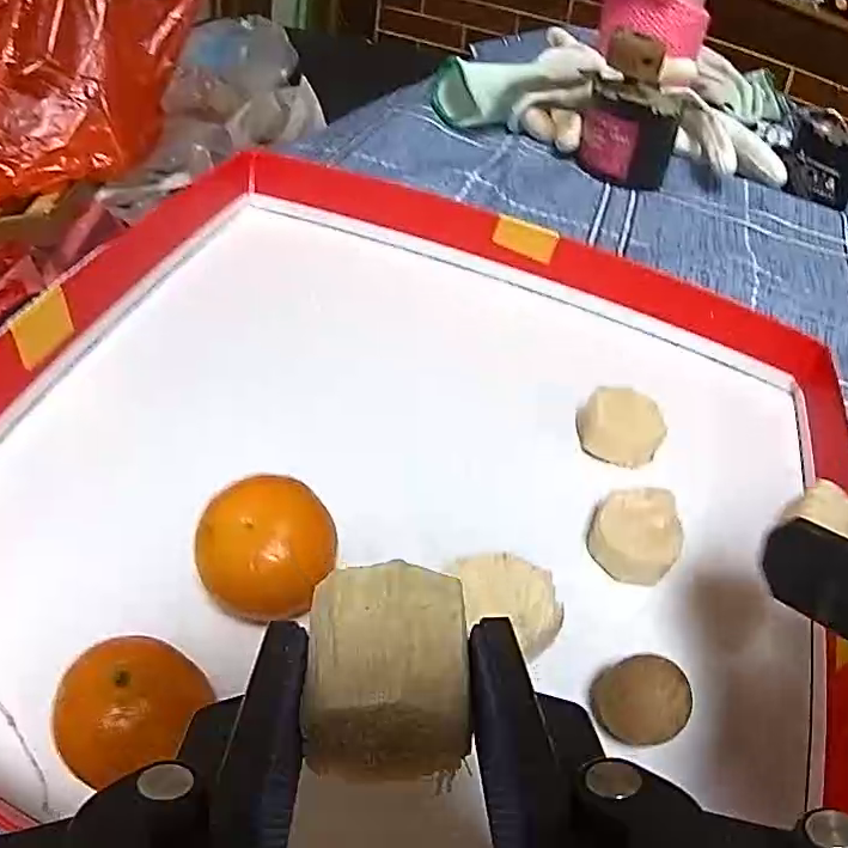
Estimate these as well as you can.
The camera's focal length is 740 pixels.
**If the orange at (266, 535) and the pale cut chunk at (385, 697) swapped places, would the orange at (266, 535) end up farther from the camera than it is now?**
No

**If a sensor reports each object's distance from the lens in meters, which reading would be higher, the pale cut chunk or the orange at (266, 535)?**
The orange

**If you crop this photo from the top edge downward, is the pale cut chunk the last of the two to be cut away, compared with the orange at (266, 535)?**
Yes

